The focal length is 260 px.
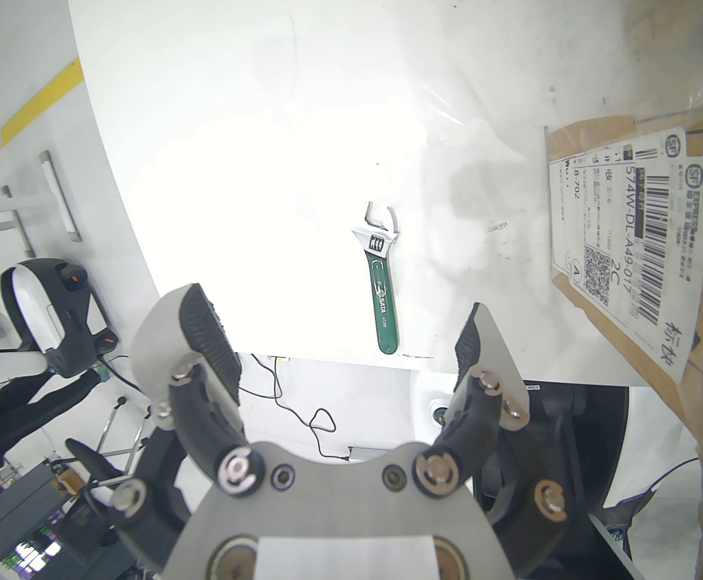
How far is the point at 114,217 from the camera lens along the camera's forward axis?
4.012ft

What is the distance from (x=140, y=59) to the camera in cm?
24.3

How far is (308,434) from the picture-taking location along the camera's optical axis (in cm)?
133.0

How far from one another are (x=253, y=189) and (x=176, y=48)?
14.9cm

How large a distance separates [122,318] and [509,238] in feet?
6.44

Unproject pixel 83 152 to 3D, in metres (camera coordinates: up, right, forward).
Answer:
(0.660, -1.216, 1.131)

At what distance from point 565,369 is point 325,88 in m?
0.32

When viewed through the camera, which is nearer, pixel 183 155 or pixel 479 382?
pixel 479 382

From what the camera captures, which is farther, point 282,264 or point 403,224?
point 282,264

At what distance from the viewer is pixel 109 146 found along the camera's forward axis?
11.75 inches

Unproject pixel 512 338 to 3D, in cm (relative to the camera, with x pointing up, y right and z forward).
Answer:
(-4.1, 15.7, 23.7)

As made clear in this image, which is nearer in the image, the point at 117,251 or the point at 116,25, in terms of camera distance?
the point at 116,25

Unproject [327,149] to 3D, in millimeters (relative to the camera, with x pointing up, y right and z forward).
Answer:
(125, -13, 225)

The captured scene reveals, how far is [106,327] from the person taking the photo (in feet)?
5.18

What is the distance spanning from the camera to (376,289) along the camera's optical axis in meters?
0.26

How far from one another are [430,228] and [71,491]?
562.7cm

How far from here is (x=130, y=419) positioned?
77.55 inches

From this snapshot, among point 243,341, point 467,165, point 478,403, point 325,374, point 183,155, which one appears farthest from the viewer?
point 325,374

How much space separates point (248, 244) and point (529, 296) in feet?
0.92

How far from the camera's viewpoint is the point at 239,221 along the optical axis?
281 millimetres

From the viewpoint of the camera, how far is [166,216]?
0.31 meters

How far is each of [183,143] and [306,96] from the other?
146 millimetres

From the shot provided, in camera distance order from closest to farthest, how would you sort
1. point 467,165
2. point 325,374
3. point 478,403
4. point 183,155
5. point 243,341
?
point 478,403
point 467,165
point 183,155
point 243,341
point 325,374
